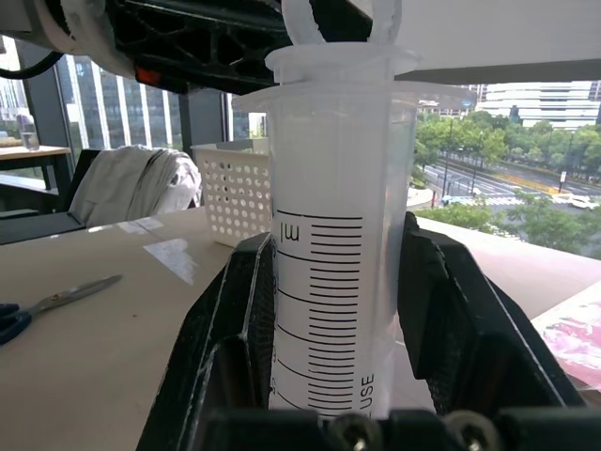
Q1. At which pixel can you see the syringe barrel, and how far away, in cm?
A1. (329, 283), 8.9 cm

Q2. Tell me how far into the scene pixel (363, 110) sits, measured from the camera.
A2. Approx. 7.9 cm.

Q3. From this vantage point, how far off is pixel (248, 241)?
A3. Approx. 9.2 cm.

